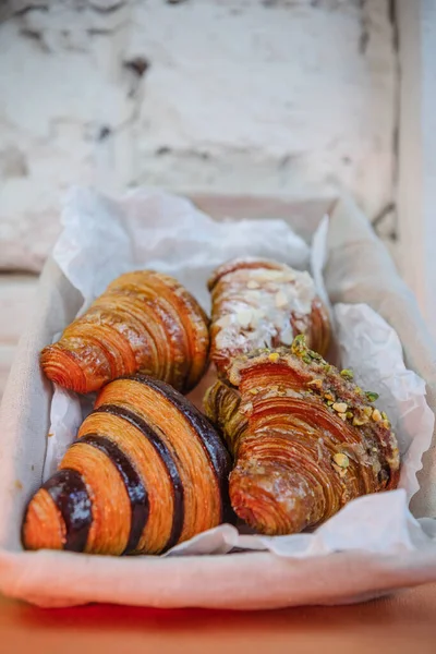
Prompt: To grasp the chocolate-striped croissant @ (133,475), what opening width is needed (inches)?
Response: about 3.1 inches

Prompt: How far apart, point to point, are the pistachio-topped croissant @ (299,438) and the chocolate-striped croissant @ (133,475) (inches)?
Response: about 3.5 inches

Prompt: Please work out how wide the pistachio-topped croissant @ (299,438) is. Use inches.
Response: about 3.5 inches

